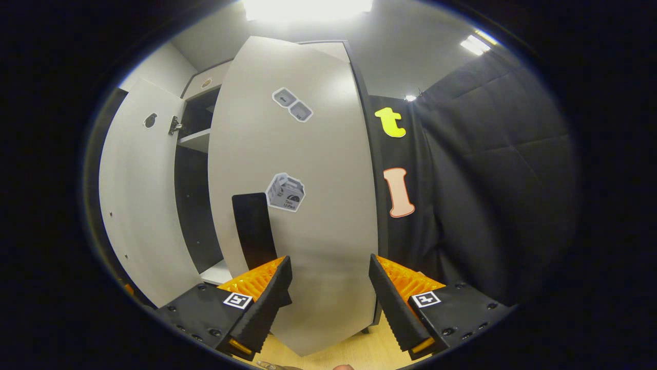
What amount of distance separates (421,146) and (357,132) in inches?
35.22

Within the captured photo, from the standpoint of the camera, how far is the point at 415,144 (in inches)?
37.18

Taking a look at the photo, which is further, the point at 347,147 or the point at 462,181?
the point at 462,181

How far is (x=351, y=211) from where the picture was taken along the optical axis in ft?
0.923

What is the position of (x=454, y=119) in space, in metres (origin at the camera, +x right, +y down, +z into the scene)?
(0.744, -0.448, 0.636)

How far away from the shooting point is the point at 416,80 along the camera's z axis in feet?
2.786

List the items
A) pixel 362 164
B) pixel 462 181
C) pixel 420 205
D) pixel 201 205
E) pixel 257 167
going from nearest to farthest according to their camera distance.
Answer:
pixel 257 167 < pixel 362 164 < pixel 201 205 < pixel 462 181 < pixel 420 205

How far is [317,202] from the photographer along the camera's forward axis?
271mm

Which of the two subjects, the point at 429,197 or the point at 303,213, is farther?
the point at 429,197

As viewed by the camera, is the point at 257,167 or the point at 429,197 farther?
the point at 429,197

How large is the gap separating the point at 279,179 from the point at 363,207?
158mm

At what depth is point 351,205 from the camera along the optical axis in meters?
0.282

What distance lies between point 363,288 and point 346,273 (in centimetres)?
7.2

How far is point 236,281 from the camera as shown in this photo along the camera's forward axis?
0.085 metres

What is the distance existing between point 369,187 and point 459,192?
780 mm

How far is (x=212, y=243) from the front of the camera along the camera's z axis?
0.448 meters

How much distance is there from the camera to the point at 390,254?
801 mm

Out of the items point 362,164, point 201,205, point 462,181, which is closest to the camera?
point 362,164

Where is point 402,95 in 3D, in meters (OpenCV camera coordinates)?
(0.619, -0.856, 1.024)

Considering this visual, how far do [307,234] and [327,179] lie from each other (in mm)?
113

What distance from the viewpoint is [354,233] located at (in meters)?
0.282

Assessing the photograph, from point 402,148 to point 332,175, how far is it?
0.840 m

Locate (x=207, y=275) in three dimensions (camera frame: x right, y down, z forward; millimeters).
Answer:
(-373, 313, 315)
